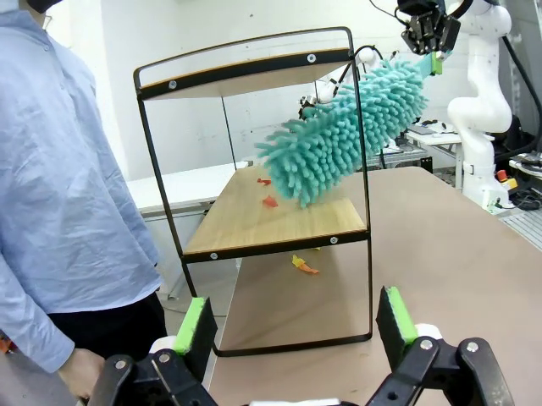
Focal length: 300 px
The surface at (294, 93) is farther from the camera than the surface at (78, 199) by 281.7 cm.
In the real scene, the surface at (294, 311) and the surface at (78, 199) are separated by 37.3 cm, point to point.
A string stretched from the surface at (294, 93) to the surface at (396, 312) would measure 341.5 cm.
The depth of the surface at (91, 309) is 41.5 cm.
The range from the camera to the surface at (402, 233) is 61.5 cm.
